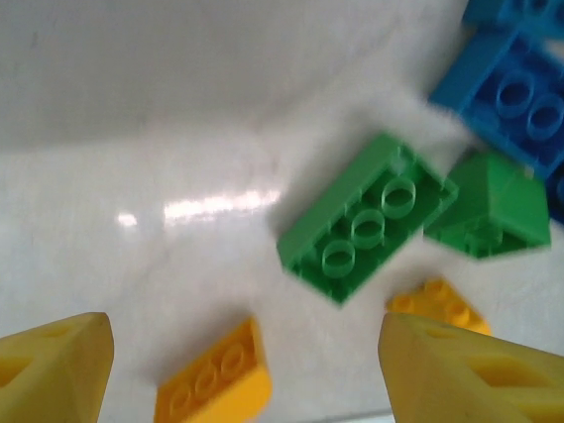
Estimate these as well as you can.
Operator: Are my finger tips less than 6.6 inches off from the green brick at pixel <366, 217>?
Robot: Yes
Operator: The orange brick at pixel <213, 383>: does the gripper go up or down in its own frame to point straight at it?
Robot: Down
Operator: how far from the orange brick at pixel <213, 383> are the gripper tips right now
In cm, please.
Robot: 8.9 centimetres
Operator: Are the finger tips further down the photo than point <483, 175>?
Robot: Yes
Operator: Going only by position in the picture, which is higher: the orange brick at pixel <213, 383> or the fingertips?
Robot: The fingertips
